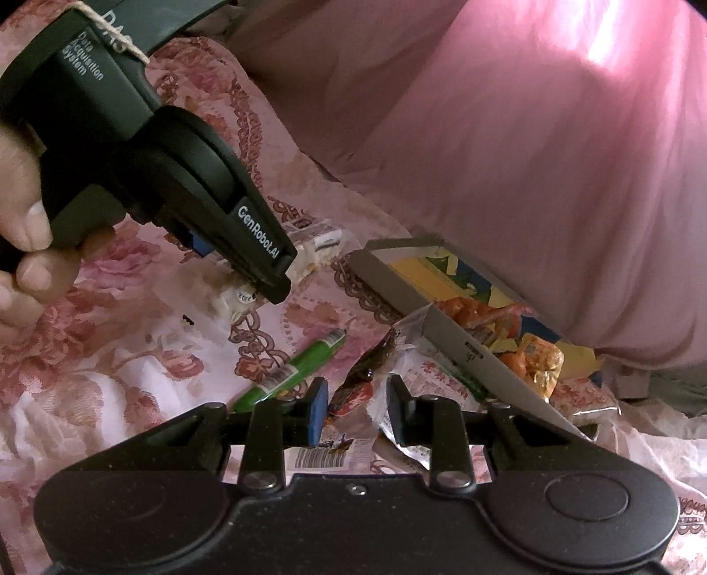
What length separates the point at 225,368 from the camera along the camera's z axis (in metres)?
0.224

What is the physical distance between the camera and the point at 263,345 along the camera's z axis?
0.264 metres

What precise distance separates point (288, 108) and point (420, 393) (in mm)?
901

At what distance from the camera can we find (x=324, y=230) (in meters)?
0.240

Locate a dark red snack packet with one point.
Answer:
(360, 376)

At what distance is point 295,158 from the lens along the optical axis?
22.54 inches

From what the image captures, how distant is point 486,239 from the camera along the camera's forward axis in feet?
2.056

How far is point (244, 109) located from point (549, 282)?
64.6 centimetres

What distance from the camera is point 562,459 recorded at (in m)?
0.057

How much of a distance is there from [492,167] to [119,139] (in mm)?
692

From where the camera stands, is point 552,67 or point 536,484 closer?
point 536,484

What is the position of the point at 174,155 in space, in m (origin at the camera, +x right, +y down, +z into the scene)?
(-0.051, -0.042, 0.076)

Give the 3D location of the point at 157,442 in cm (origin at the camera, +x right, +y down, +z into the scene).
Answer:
(-5.0, 3.4, 6.6)

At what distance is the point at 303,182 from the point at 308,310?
1.098 feet

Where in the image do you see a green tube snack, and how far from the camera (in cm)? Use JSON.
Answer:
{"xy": [291, 369], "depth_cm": 24.3}

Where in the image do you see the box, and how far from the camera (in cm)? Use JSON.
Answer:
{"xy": [464, 350], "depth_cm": 32.5}

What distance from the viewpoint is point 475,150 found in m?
0.618

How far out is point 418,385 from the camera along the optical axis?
29.1cm

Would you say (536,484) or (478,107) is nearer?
(536,484)

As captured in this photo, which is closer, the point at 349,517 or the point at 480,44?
the point at 349,517
